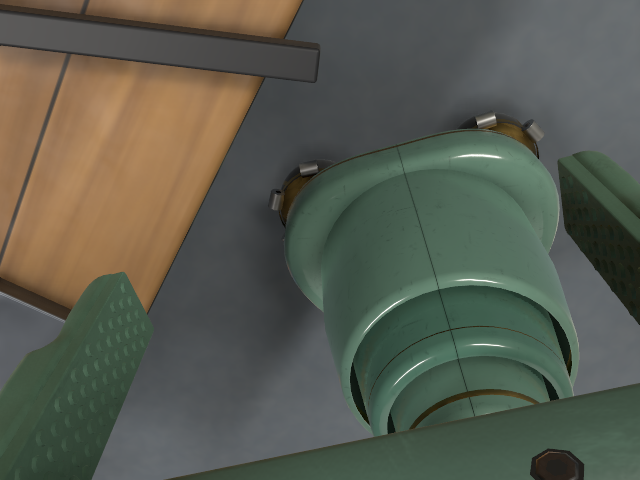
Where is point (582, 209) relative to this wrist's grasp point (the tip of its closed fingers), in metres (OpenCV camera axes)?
(0.051, -0.009, -0.025)

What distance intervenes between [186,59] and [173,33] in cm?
1.4

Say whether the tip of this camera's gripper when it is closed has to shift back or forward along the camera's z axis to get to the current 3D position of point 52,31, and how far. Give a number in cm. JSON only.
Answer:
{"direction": "forward", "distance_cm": 14.9}

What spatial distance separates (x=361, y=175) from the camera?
94.7 centimetres

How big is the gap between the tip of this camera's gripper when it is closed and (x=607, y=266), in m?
0.062

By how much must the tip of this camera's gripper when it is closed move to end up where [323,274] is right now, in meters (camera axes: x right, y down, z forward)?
(0.001, 0.053, 0.801)

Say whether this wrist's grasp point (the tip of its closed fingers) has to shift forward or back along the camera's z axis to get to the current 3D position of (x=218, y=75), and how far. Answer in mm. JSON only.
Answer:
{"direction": "forward", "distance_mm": 177}

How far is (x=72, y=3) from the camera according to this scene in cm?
31.2

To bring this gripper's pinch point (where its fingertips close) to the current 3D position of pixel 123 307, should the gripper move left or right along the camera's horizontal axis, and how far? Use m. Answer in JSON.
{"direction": "left", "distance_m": 0.054}

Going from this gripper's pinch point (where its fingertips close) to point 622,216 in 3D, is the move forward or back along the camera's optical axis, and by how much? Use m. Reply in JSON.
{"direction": "back", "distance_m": 0.041}

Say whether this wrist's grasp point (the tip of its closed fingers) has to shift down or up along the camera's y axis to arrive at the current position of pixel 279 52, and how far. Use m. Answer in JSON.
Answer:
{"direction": "up", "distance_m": 0.099}

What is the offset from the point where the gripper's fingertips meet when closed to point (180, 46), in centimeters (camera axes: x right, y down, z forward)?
(-7.6, -10.2, 15.2)

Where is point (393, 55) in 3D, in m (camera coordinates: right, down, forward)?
(0.136, -0.342, 1.102)

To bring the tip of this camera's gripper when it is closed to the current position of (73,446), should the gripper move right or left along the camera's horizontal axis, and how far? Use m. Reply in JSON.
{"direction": "left", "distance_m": 0.054}

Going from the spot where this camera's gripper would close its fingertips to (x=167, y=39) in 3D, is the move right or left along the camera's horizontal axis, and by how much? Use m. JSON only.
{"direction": "left", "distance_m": 0.083}

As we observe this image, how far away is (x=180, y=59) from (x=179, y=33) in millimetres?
13

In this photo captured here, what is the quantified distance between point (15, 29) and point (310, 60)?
15.0cm

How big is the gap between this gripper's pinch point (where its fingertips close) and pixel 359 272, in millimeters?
651

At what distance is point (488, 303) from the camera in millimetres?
702

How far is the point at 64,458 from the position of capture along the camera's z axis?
0.113m
